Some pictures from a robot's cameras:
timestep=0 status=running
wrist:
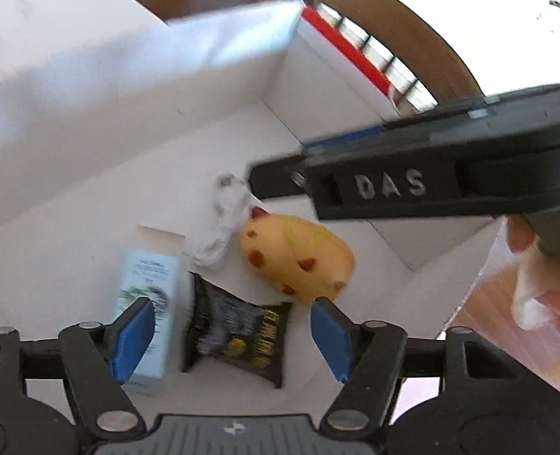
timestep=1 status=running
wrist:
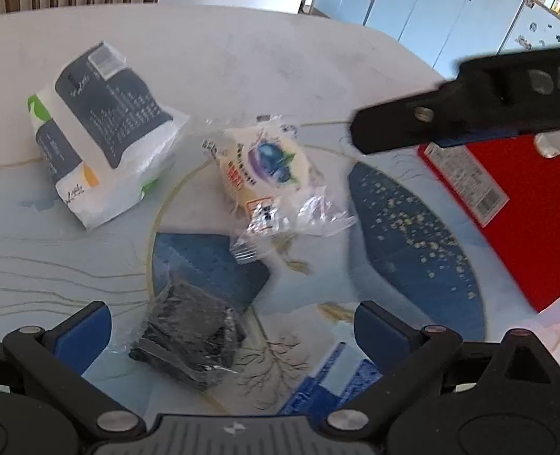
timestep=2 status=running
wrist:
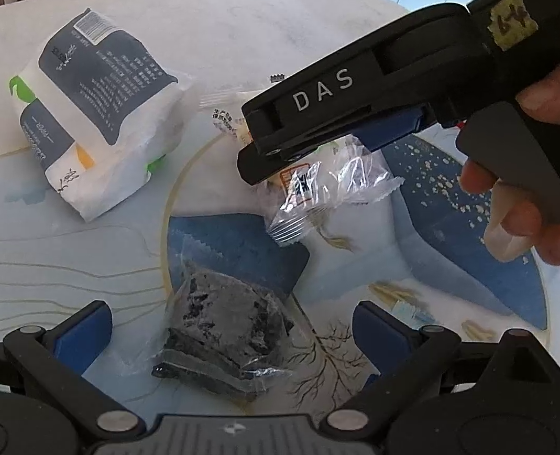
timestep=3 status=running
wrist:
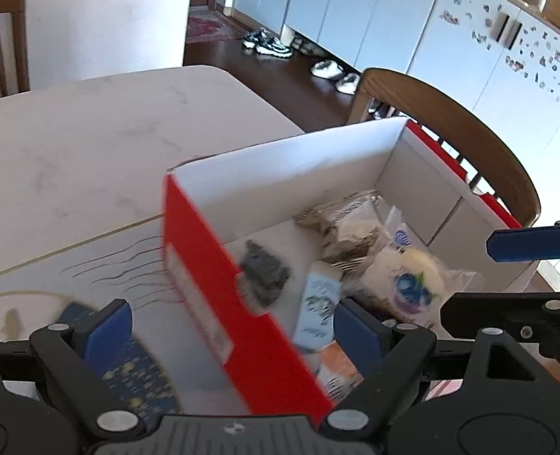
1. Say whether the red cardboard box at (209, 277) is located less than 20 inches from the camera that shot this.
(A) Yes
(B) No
A
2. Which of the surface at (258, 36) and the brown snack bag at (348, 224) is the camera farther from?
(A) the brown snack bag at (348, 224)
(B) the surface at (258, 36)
B
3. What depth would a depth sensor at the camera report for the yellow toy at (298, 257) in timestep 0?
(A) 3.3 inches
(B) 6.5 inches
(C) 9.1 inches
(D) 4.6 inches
C
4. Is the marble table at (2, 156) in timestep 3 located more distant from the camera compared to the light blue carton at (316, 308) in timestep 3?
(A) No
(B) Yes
B
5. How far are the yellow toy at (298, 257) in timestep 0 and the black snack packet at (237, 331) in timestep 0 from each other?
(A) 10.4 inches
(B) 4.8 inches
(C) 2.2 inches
C
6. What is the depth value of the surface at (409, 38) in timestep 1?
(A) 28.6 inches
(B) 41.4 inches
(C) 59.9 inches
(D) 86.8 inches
D
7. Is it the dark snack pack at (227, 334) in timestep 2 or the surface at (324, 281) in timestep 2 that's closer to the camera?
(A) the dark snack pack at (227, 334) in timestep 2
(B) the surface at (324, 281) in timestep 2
A
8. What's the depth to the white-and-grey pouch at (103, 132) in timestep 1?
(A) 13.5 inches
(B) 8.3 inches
B
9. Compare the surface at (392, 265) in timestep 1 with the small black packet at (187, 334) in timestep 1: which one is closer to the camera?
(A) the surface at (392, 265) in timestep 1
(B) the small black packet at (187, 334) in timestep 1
B
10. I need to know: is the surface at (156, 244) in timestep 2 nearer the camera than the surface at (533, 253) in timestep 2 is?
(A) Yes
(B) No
A
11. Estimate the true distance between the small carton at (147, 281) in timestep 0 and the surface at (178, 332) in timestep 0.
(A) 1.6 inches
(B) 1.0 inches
A
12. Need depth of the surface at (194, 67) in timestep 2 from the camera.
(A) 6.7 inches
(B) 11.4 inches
B
